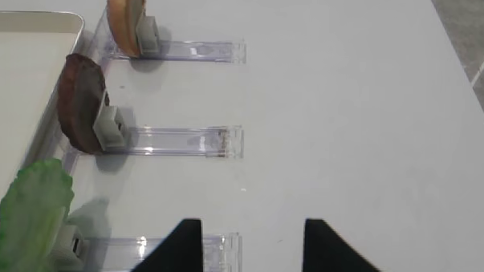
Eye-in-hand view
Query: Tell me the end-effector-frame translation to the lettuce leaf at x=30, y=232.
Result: 5.8 in left, 2.9 in down, 5.0 in forward
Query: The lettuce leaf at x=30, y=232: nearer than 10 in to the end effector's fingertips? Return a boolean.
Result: True
